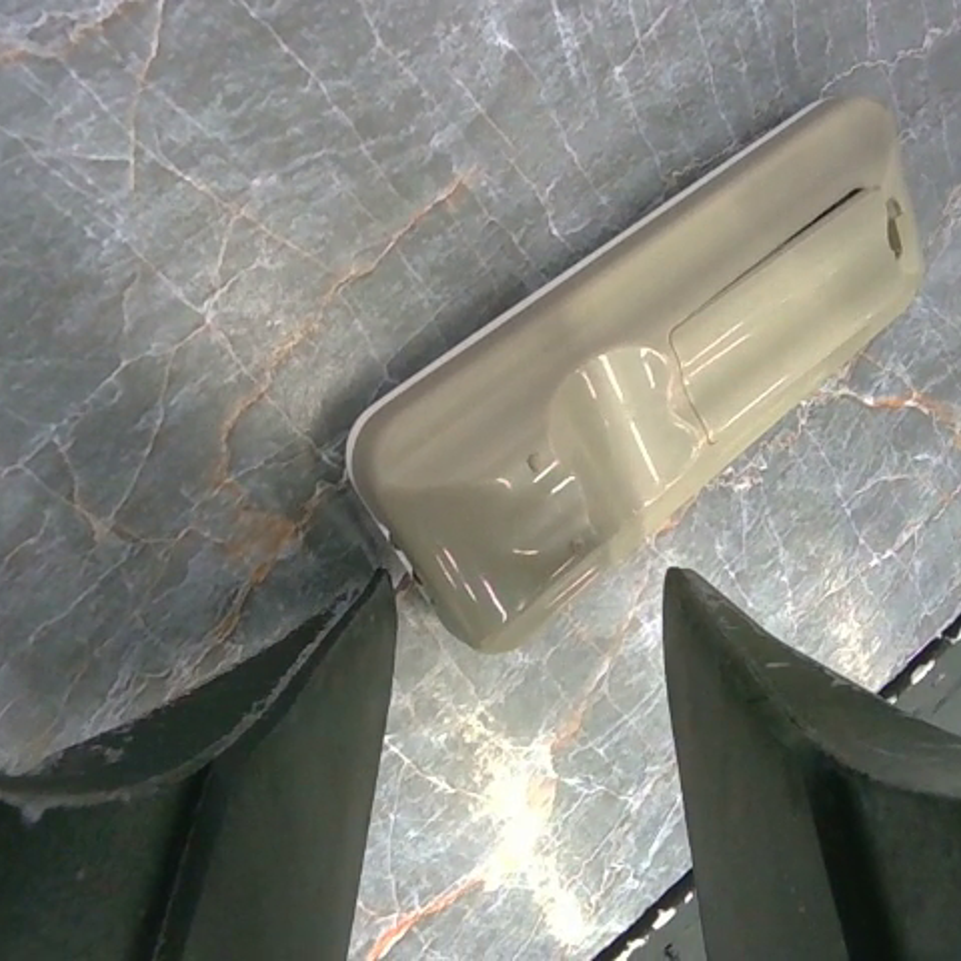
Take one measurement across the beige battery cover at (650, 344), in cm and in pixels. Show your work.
Actual span ≈ 4.5 cm
Endpoints: (589, 256), (731, 461)
Apparent span = √((731 - 589)² + (461 - 256)²) = 249 px
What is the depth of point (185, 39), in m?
0.118
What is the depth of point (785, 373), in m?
0.162
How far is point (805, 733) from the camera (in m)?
0.079
